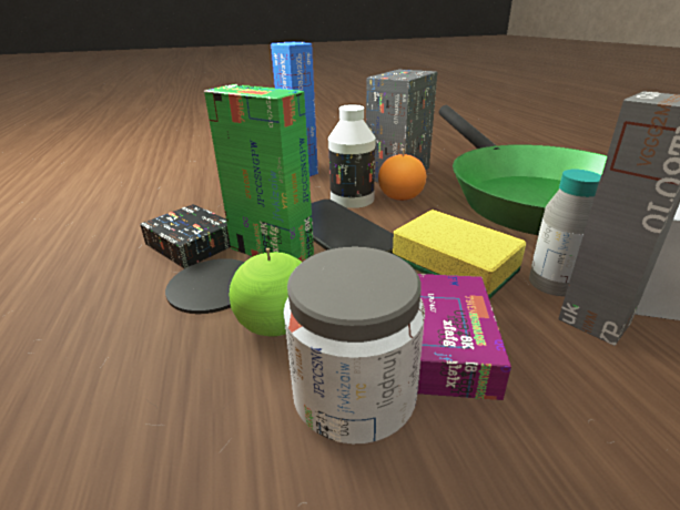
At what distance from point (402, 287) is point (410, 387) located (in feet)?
0.21

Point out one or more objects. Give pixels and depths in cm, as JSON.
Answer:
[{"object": "jar", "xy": [354, 343], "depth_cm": 21.4}, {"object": "coaster", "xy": [203, 286], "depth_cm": 39.2}, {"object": "box", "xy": [460, 340], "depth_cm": 28.2}, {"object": "bottle", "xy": [352, 160], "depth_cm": 51.1}]

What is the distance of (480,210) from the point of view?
1.660ft

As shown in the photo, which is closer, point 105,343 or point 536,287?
point 105,343

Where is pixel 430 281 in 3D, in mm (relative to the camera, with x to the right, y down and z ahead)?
(76, 21, 343)

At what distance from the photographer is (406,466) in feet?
0.80

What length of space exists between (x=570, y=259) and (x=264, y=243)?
28.4cm

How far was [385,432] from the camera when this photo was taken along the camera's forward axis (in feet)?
0.82

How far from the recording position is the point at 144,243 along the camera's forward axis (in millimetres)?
475

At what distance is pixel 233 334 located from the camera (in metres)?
0.34

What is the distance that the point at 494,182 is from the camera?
1.975ft

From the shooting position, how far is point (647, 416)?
266 mm

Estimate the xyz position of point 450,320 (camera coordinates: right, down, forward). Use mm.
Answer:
(80, 47, 300)

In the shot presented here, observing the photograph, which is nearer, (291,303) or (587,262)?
(291,303)

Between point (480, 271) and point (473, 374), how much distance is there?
11.6 centimetres

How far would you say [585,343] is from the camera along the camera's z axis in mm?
323

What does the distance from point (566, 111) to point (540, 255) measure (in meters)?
0.82
